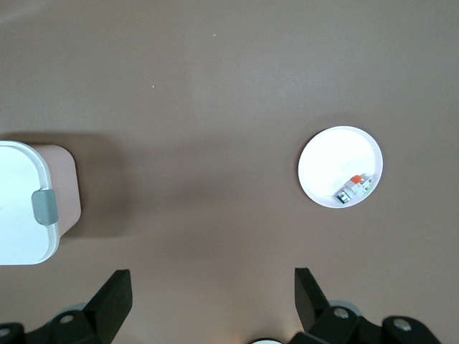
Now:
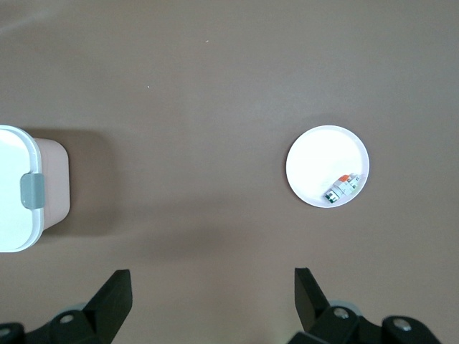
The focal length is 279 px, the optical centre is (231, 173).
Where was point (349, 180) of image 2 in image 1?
[362, 182]
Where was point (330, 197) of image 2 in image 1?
[341, 198]
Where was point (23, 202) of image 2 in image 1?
[37, 219]
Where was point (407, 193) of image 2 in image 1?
[419, 191]
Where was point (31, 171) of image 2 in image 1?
[42, 188]
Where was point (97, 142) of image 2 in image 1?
[103, 145]
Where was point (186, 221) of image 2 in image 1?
[198, 221]
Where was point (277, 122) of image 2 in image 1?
[290, 123]
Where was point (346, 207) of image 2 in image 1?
[357, 207]
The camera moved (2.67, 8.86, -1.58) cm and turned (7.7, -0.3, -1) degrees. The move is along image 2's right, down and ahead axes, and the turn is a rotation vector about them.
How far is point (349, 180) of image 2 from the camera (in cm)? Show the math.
In image 1: (362, 182)
Lens distortion: small
Without the rotation = (362, 182) rotated by (-7.7, 0.3, 1) degrees = (365, 222)
Shift in y = 222 - 180 = 42 px
Pixels from centre = 222 - 173 = 49 px
Depth = (focal length * move down - pixels from centre * move ahead) / shift = (279 * 8.86 - 49 * (-1.58)) / 42 = (2471.94 - (-77.42)) / 42 = 2549.36 / 42 = 60.7 cm
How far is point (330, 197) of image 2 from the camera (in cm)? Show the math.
In image 1: (341, 198)
Lens distortion: small
Without the rotation = (341, 198) rotated by (-7.7, 0.3, 1) degrees = (344, 239)
Shift in y = 239 - 197 = 42 px
Pixels from centre = 239 - 173 = 66 px
Depth = (focal length * move down - pixels from centre * move ahead) / shift = (279 * 8.86 - 66 * (-1.58)) / 42 = (2471.94 - (-104.28)) / 42 = 2576.22 / 42 = 61.3 cm
